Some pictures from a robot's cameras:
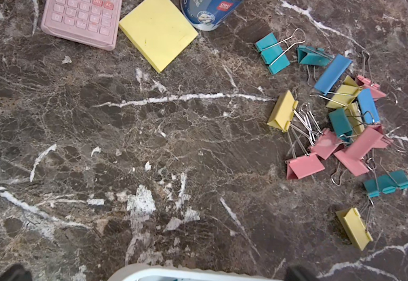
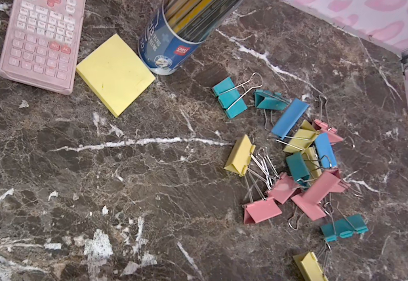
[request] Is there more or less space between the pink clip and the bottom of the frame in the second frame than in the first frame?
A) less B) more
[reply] A
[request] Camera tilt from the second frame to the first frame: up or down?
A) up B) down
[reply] B
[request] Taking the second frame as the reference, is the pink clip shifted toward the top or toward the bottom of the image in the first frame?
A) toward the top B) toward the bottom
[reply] A
